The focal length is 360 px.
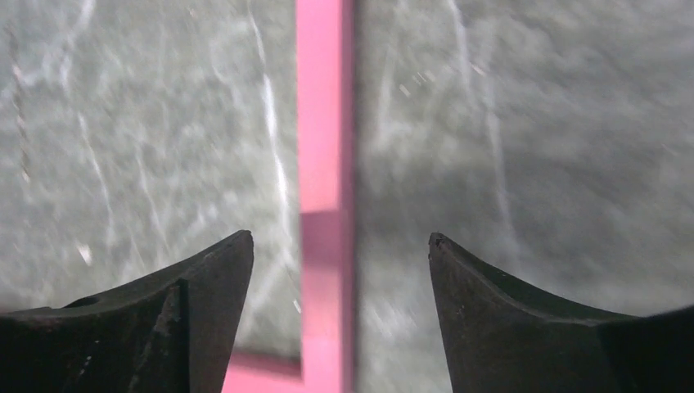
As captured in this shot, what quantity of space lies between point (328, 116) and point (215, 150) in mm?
78

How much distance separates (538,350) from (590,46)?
140 millimetres

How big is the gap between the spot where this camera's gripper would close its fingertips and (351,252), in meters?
0.032

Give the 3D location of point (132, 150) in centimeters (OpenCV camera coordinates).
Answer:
(-13.3, -2.7, 21.3)

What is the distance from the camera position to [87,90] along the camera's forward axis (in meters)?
0.217

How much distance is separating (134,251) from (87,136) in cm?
7.8

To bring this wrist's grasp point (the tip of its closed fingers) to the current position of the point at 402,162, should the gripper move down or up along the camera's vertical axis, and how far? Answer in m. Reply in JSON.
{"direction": "up", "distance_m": 0.034}

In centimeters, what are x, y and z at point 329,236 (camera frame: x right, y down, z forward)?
(-1.1, 1.9, 16.6)

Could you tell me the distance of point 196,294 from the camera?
0.097 meters

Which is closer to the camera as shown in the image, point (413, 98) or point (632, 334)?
point (632, 334)

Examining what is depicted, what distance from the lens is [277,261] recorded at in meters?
0.195

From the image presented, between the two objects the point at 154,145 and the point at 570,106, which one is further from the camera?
the point at 154,145

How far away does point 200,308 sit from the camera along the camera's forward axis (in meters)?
0.099

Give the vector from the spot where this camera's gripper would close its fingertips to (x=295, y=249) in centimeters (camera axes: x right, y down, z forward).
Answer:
(-2.5, 1.1, 4.2)

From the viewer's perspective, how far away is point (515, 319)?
0.070 meters

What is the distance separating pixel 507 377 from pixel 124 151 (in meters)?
0.231

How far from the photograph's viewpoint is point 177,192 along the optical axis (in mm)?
207

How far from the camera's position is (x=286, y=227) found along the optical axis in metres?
0.191

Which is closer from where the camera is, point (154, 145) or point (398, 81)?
point (398, 81)

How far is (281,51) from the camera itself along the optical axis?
7.13 inches

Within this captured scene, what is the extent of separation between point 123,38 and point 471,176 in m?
0.211

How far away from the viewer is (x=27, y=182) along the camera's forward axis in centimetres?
23.9

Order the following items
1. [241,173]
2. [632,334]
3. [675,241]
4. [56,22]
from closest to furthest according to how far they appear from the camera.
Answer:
[632,334]
[675,241]
[241,173]
[56,22]

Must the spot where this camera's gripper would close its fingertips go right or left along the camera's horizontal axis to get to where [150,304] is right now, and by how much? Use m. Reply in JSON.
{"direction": "left", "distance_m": 0.038}

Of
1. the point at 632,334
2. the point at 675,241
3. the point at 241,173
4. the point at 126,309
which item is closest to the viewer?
the point at 632,334

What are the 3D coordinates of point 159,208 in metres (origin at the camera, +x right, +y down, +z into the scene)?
(-0.116, 0.008, 0.212)
